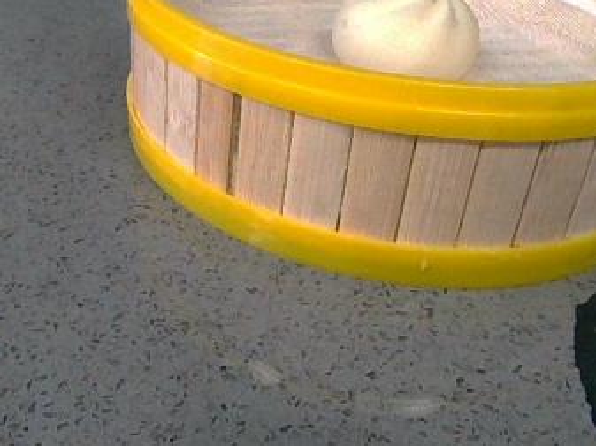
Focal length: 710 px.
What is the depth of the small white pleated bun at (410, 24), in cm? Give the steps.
Physical size ≈ 5.4 cm
Edge pixels: (337, 17), (478, 32)
Apparent size = √((478 - 337)² + (32 - 17)²) = 142 px
Distance = focal length × physical size / apparent size = 710 × 5.4 / 142 = 27.0 cm
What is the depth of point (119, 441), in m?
0.165
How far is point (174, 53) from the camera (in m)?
0.222
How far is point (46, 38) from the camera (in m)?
0.381
